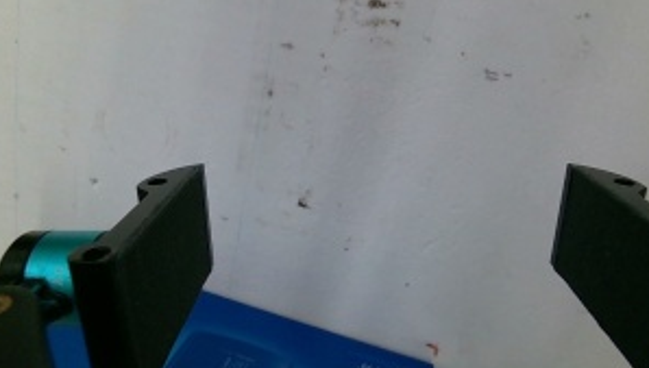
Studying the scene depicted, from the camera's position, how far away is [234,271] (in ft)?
1.131

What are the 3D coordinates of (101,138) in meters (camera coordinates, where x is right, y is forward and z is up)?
(-0.158, 0.340, 0.032)

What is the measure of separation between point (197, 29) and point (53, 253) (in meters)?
0.256

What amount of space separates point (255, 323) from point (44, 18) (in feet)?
0.832

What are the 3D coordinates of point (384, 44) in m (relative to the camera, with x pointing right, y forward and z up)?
(0.037, 0.288, 0.085)

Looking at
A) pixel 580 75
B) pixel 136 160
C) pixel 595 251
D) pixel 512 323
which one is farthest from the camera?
pixel 136 160

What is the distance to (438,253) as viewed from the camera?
312 mm

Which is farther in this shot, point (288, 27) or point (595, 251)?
point (288, 27)

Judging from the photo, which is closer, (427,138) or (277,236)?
(427,138)

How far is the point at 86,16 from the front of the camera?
1.051ft

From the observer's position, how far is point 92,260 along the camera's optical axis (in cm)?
7.3

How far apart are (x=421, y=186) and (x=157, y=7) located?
8.11 inches

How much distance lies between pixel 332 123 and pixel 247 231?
99mm

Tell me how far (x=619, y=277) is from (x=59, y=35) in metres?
0.358

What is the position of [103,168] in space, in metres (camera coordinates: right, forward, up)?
(-0.159, 0.346, 0.011)

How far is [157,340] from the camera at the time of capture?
0.082 metres

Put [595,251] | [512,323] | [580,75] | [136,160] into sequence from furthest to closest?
[136,160]
[512,323]
[580,75]
[595,251]

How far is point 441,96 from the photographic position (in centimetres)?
28.8

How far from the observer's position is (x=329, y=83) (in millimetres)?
300

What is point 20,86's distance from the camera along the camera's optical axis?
34.3cm

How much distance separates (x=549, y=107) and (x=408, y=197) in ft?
0.333

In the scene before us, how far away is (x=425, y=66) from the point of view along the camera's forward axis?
0.286 meters

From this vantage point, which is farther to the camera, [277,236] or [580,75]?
[277,236]
